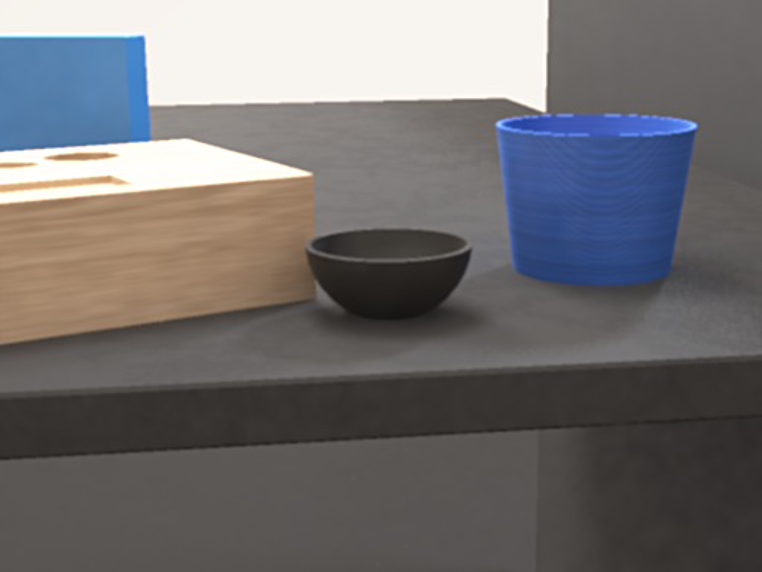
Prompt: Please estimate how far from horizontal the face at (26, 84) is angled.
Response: Roughly 90°.

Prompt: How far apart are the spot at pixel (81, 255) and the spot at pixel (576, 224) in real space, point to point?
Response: Roughly 26.6 cm.

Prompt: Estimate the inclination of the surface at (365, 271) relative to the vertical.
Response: Roughly 12°.

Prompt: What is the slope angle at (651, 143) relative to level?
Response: Roughly 83°.

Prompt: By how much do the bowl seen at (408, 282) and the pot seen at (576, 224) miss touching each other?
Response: Roughly 6.0 cm.

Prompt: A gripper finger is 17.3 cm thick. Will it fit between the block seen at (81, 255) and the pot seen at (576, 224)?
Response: No.

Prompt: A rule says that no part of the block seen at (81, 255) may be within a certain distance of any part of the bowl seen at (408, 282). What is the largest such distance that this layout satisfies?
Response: Roughly 0.6 cm.

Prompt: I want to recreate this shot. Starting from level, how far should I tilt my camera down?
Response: Roughly 14°.

